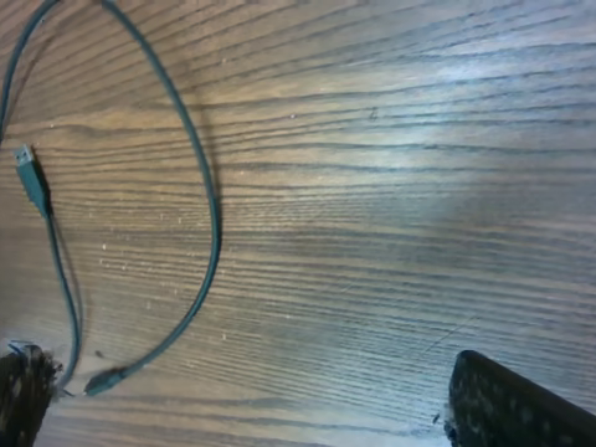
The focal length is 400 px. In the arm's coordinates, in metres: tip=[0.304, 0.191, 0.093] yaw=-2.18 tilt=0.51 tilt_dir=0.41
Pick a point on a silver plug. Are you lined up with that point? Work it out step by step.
Silver plug: at (29, 168)
Spot straight below the gripper: (353, 264)
Gap right in the image ≈ -0.221 m
Gap up in the image ≈ 0.040 m
Image right, in the arm's axes = (cos(yaw), sin(yaw)) = (cos(-2.18), sin(-2.18)) = (-0.572, -0.820)
Image up, in the arm's axes = (-sin(yaw), cos(yaw)) = (0.820, -0.572)
Move = gap right × image right + gap up × image up = -0.221 × (-0.572, -0.820) + 0.040 × (0.820, -0.572) = (0.159, 0.158) m
Goal = tip + move = (0.304, 0.191) + (0.159, 0.158) = (0.463, 0.349) m
Length of the move = √(0.159² + 0.158²) = 0.224 m
Lined up (within 0.02 m)? 0.224 ≥ 0.02, so no
